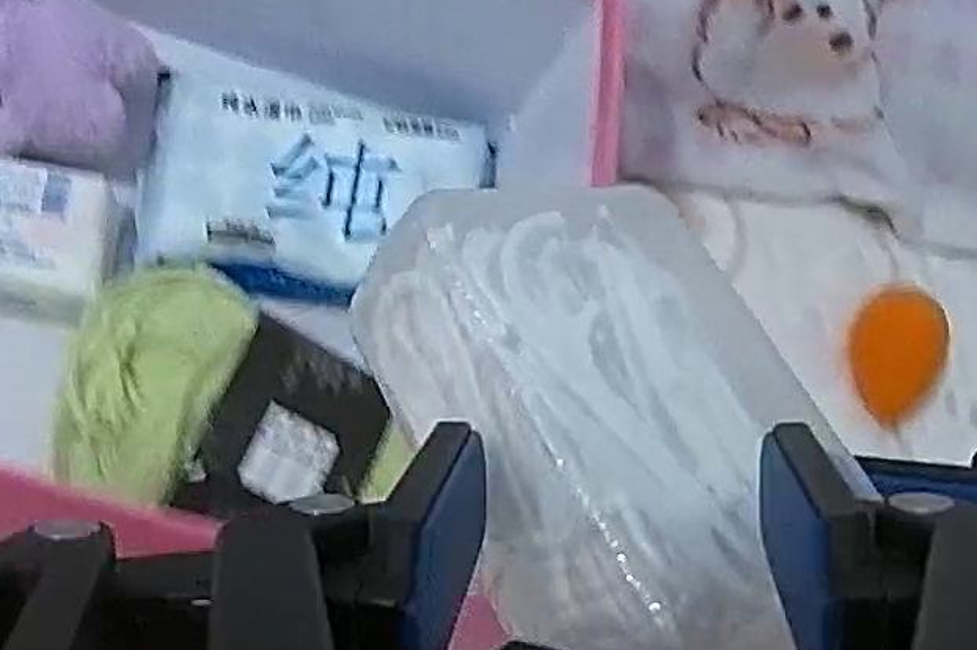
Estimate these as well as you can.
Operator: From the orange egg-shaped sponge, which vertical direction in the image leads to the blue-and-white tissue pack? Say up or down.
Robot: Up
Operator: Is the orange egg-shaped sponge small enough across to fit between gripper fingers set to 69 mm?
Robot: Yes
Operator: Horizontally in the photo, is the path from the orange egg-shaped sponge to the blue-and-white tissue pack to the right or to the left?
Robot: Left
